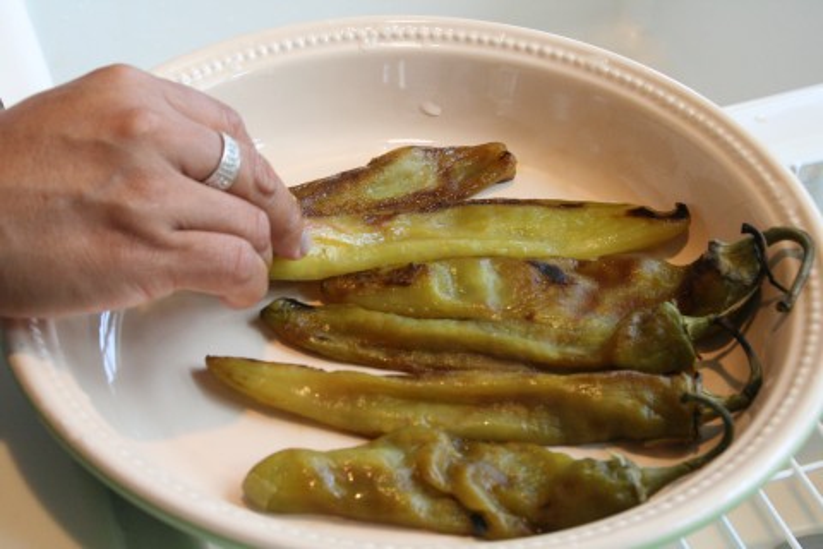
| the green chile pepper at column 484, row 402 longest visible dimension | 7.6 in |
| the silver ring tip-to-tip length | 0.7 in |
